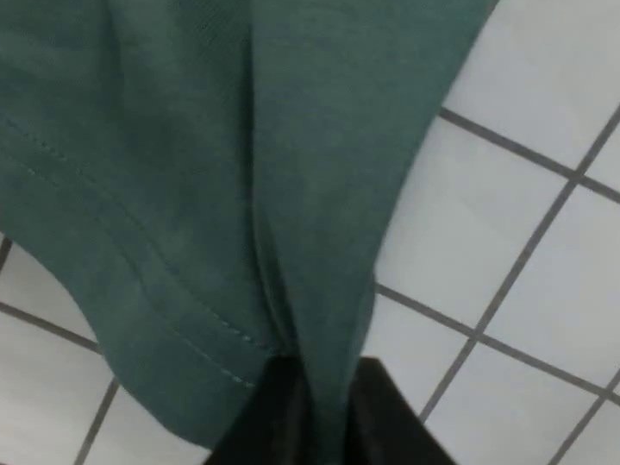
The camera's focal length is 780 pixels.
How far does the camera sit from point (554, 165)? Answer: It's 18.9 cm away.
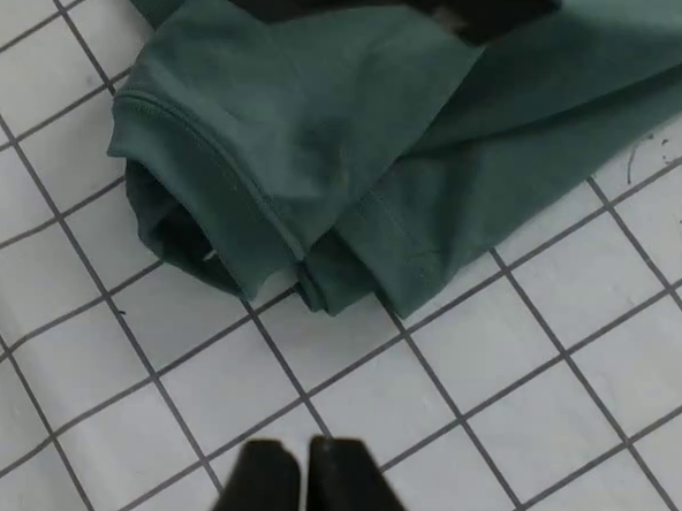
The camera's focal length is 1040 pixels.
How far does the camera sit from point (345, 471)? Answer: It's 10.5 cm away.
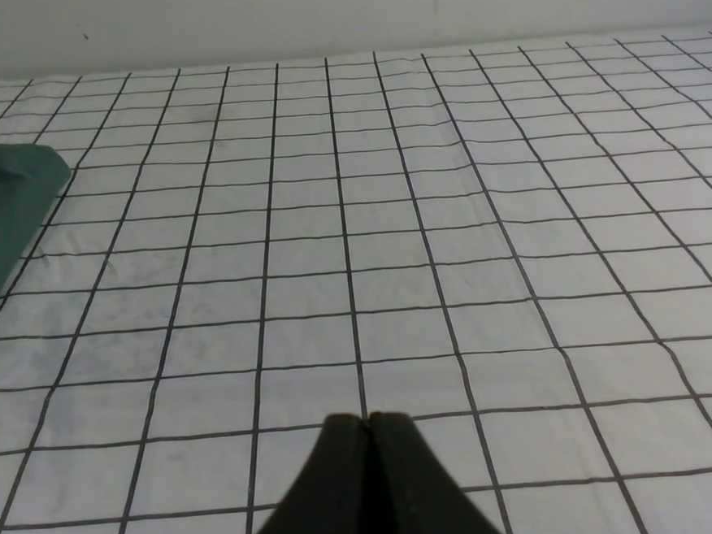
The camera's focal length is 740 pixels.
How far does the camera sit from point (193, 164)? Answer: It's 53.6 cm away.
